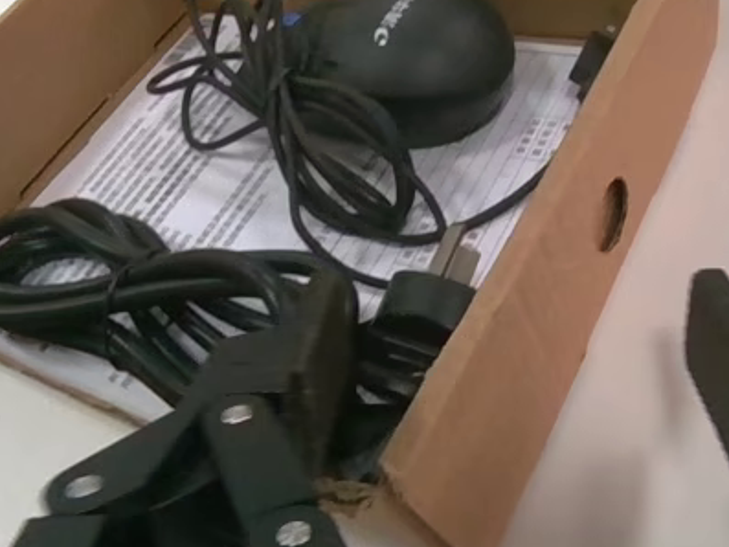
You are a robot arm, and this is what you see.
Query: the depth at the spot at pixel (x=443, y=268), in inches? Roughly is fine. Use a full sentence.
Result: Along the camera's viewing axis, the spot at pixel (x=443, y=268) is 8 inches out.
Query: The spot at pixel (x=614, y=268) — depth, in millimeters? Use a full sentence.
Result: Looking through the camera, the spot at pixel (x=614, y=268) is about 196 millimeters away.
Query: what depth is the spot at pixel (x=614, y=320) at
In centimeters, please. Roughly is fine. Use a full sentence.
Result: Looking through the camera, the spot at pixel (x=614, y=320) is about 20 centimeters away.
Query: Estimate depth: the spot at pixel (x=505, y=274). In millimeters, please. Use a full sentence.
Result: Looking through the camera, the spot at pixel (x=505, y=274) is about 152 millimeters away.
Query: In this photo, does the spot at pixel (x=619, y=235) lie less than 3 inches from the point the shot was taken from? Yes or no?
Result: no
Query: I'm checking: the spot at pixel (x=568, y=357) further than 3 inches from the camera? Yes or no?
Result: yes
